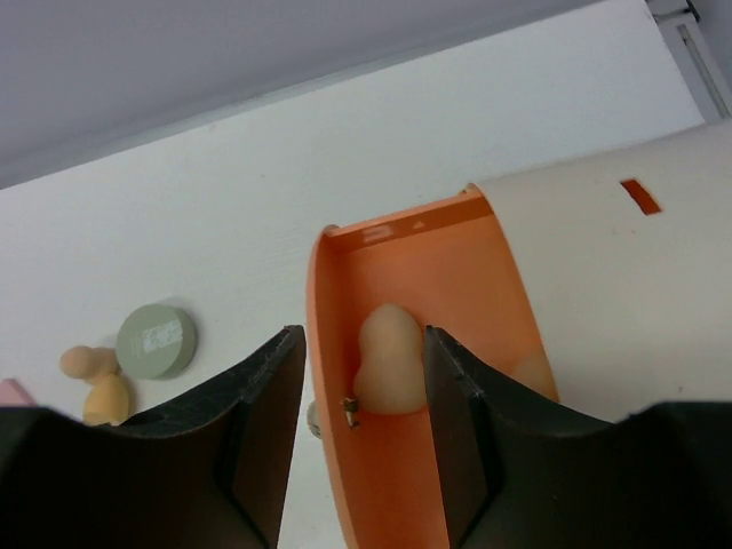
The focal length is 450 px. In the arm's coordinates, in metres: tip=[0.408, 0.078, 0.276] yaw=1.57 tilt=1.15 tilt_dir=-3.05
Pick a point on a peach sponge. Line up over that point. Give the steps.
Peach sponge: pixel (389, 360)
Spot straight below the gripper: (395, 358)
Offset right in the picture ~ -0.002 m
Offset up in the picture ~ -0.002 m
Picture right, in the arm's axes = (cos(yaw), sin(yaw)) = (cos(1.57), sin(1.57)) = (0.001, 1.000)
Picture up, in the arm's axes = (-sin(yaw), cos(yaw)) = (-1.000, 0.001)
Move = offset right * picture right + offset up * picture up = -0.002 * (0.001, 1.000) + (-0.002) * (-1.000, 0.001) = (0.002, -0.002) m
New position = tip + move = (0.408, 0.078) + (0.002, -0.002) = (0.410, 0.076) m
Distance to move = sqrt(0.002**2 + (-0.002)**2) = 0.003 m
Lined up already (within 0.02 m)? 0.003 < 0.02, so yes
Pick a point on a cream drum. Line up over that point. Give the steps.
Cream drum: pixel (606, 275)
Spot straight below the gripper: (395, 358)
Offset right in the picture ~ 0.086 m
Offset up in the picture ~ 0.023 m
Picture right, in the arm's axes = (cos(yaw), sin(yaw)) = (cos(1.57), sin(1.57)) = (0.001, 1.000)
Picture up, in the arm's axes = (-sin(yaw), cos(yaw)) = (-1.000, 0.001)
Move = offset right * picture right + offset up * picture up = 0.086 * (0.001, 1.000) + 0.023 * (-1.000, 0.001) = (-0.023, 0.086) m
New position = tip + move = (0.408, 0.078) + (-0.023, 0.086) = (0.385, 0.164) m
Distance to move = sqrt((-0.023)**2 + 0.086**2) = 0.089 m
Lined up already (within 0.02 m)? 0.089 >= 0.02, so no
